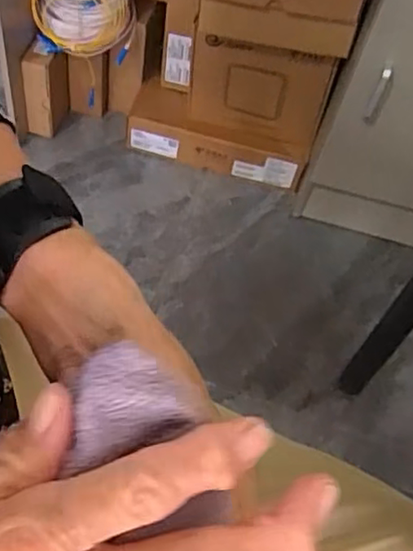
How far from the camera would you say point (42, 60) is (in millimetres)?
1112

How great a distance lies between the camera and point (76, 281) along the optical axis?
0.889 feet

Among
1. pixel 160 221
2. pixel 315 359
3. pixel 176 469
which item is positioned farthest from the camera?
pixel 160 221

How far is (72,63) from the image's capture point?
1.127 metres

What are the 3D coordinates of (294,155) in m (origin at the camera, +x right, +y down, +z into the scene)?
(0.172, -0.243, 1.213)

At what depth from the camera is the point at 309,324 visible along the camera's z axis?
110.4 cm

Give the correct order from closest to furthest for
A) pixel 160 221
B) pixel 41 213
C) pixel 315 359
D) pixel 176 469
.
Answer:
pixel 176 469
pixel 41 213
pixel 315 359
pixel 160 221

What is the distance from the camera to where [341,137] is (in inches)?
40.52

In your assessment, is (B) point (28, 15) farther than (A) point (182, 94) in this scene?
No

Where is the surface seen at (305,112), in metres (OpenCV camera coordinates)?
(0.182, -0.308, 1.139)

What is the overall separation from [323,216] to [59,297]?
1.017 meters

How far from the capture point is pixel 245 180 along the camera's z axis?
49.55 inches

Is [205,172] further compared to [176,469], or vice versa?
[205,172]

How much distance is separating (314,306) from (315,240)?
15.4 centimetres

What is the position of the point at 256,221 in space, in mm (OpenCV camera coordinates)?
(94, -111, 1203)

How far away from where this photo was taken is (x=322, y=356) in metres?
1.077

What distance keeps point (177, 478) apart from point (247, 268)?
95.8cm

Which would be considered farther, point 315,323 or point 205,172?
point 205,172

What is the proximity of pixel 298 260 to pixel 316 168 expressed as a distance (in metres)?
0.180

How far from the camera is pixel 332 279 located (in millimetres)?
1174

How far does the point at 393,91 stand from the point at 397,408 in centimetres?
52.0

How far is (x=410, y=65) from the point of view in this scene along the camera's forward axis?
87.5cm

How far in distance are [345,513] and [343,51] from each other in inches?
29.12
